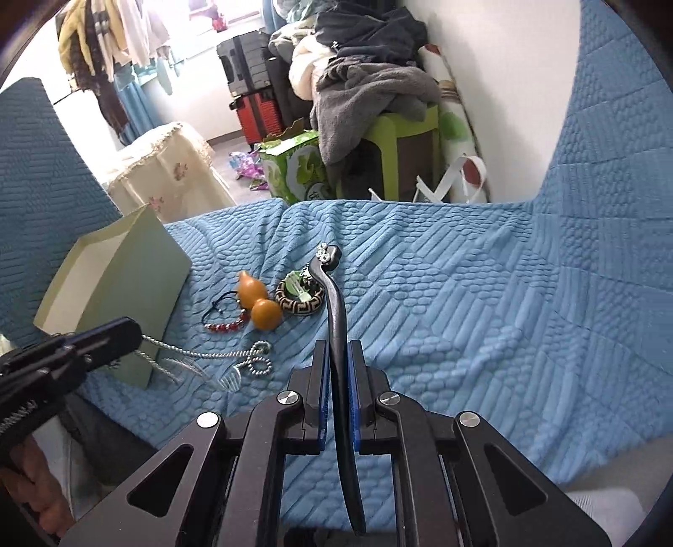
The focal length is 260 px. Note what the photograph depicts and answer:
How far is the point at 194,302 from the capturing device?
0.884 ft

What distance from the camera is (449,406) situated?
0.17m

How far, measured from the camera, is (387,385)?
8.7 cm

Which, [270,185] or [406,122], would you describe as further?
[270,185]

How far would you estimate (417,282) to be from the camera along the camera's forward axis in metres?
0.25

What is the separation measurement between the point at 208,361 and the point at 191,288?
10.9cm

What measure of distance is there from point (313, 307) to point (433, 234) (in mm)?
164

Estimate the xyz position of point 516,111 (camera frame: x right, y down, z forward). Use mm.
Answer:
(369, -342, 337)

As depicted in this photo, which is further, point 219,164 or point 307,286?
point 219,164

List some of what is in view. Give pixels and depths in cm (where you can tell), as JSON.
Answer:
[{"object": "clear tassel", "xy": [219, 358]}, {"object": "long black hair clip", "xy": [335, 303], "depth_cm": 13.5}]

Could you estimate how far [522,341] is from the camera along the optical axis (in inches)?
7.50

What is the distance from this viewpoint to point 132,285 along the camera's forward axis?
207 mm

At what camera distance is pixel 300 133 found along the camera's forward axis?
75.2 centimetres

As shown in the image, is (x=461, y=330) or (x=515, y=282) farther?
(x=515, y=282)

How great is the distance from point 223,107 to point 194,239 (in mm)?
2061

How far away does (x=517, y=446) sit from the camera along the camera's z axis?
135mm

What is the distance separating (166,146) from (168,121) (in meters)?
1.89

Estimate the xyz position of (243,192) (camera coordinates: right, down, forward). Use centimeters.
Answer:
(-46.9, -46.0, 122.6)
